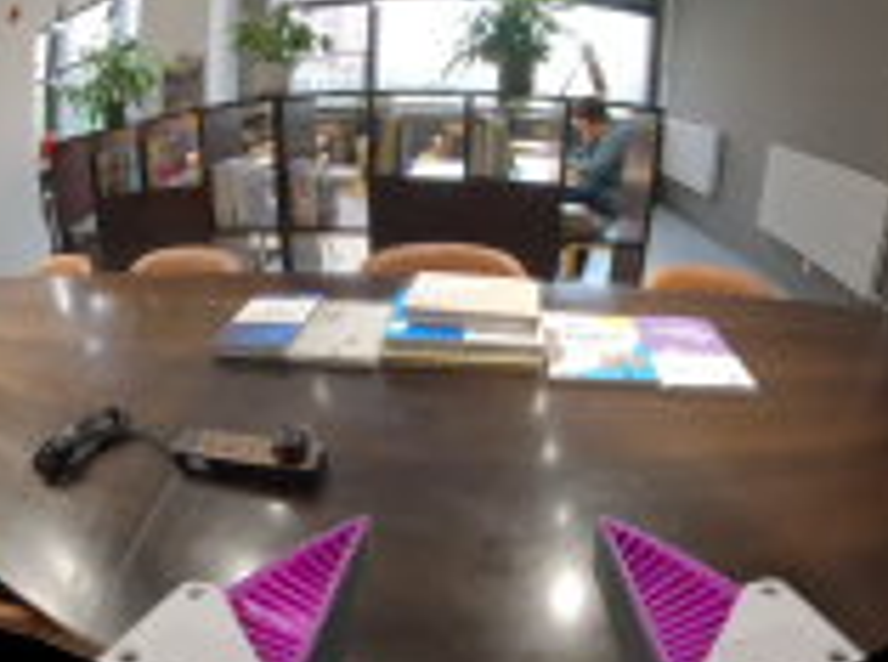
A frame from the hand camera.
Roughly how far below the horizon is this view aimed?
28 deg

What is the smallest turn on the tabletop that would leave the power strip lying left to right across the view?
4 deg

